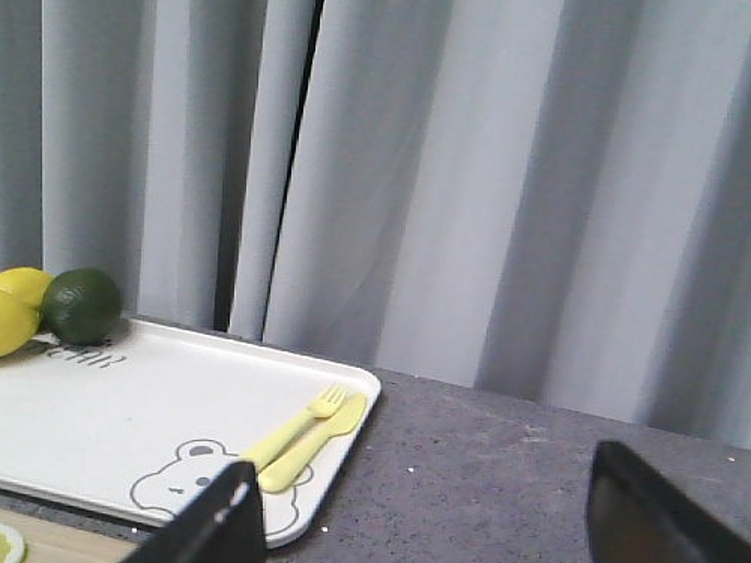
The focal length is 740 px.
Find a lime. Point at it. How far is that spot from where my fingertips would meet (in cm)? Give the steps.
Where the fingertips would meet: at (436, 506), depth ≈ 11.7 cm
Lime: at (83, 298), depth ≈ 64.9 cm
Forward = object depth - fingertip depth = 64.9 - 11.7 = 53.2 cm
Right of the fingertips ≈ -29.5 cm
Down from the fingertips ≈ -3.7 cm
Total distance = √(forward² + right² + down²) = √(53.2² + (-29.5)² + (-3.7)²) = 60.9 cm
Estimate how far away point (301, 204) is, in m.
0.692
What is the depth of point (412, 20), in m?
0.662
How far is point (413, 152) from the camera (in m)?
0.707
